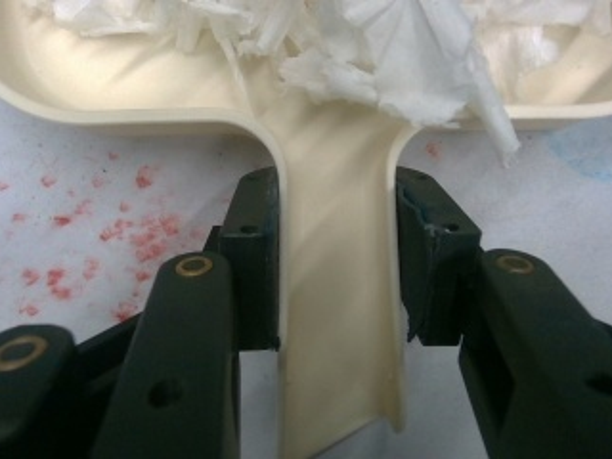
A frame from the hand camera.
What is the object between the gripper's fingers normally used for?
Collecting swept-up dirt and debris
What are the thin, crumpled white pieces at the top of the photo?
They look like scraps of torn paper or tissue.
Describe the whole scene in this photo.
A dark two-fingered gripper holds a cream-coloured plastic tool by its handle, above a pale surface. Crumpled white scraps, which look like paper or tissue, are piled on the tool's wide part. Scattered reddish marks show on the surface to the left, and there is a faint bluish patch at the upper right.
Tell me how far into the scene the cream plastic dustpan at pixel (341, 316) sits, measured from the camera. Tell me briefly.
Around 9.7 centimetres.
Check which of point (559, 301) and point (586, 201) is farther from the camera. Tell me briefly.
Point (586, 201) sits farther back.
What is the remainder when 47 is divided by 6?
The remainder is 5, because 6 times 7 is 42.
